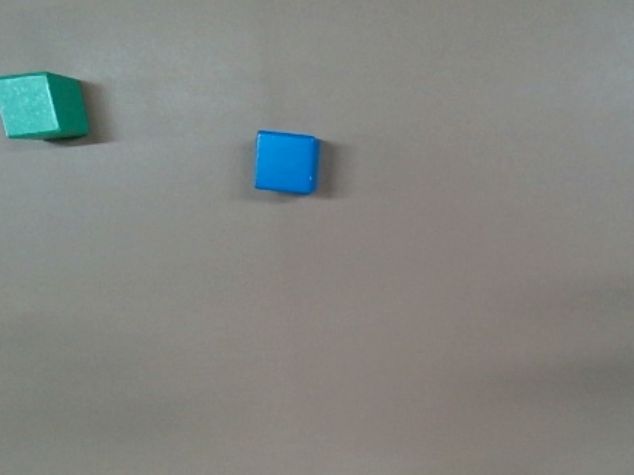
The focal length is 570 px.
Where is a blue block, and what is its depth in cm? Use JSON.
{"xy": [288, 164], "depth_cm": 48.8}
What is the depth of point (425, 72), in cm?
51.1
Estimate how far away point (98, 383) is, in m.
0.59
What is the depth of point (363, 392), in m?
0.59
